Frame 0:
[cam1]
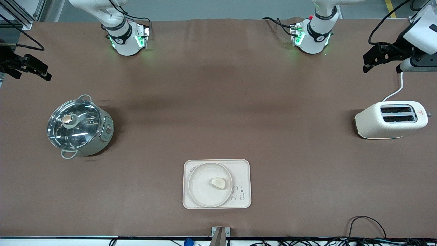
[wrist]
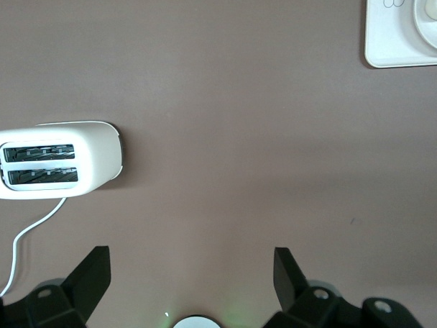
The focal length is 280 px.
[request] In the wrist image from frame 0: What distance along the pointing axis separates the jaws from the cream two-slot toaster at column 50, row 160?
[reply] about 0.348 m
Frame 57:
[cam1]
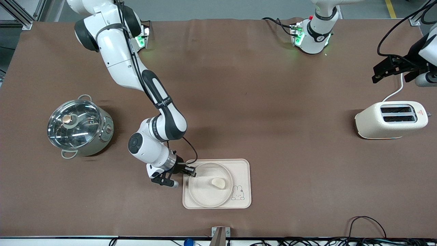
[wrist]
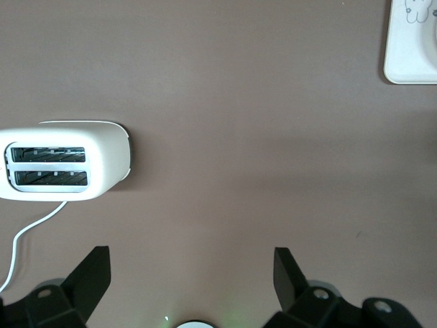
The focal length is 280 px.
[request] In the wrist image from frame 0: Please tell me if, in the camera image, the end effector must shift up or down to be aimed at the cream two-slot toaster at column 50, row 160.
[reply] up
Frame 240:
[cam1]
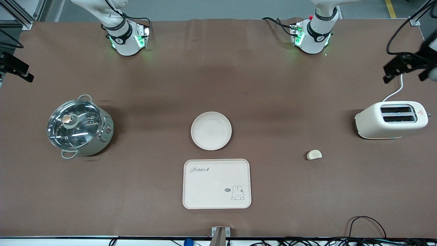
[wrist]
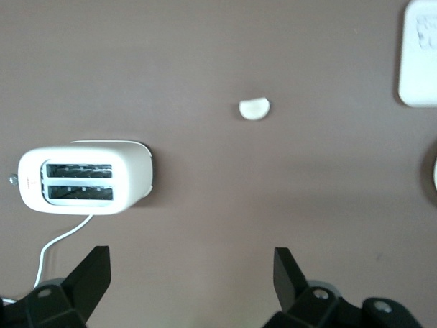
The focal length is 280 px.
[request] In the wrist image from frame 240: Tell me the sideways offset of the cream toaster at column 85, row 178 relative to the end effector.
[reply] 0.234 m to the left
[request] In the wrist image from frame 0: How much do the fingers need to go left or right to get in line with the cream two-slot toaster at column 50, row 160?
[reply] 0.283 m to the left
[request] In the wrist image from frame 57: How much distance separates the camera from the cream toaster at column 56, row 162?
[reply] about 0.501 m
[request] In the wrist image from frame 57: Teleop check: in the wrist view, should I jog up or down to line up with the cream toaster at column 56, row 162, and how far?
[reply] 0.026 m up
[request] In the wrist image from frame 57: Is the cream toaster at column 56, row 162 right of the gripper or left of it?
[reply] left
